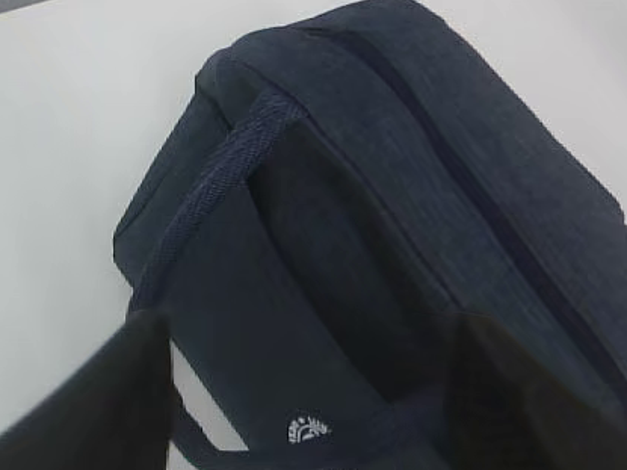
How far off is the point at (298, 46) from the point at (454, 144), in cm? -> 6.9 centimeters
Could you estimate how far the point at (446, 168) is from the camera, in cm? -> 27.2 centimeters
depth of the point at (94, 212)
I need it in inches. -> 16.8 inches
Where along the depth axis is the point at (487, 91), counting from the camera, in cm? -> 29.9 centimeters
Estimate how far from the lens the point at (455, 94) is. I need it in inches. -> 11.3 inches
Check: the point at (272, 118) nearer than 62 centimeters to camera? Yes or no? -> yes
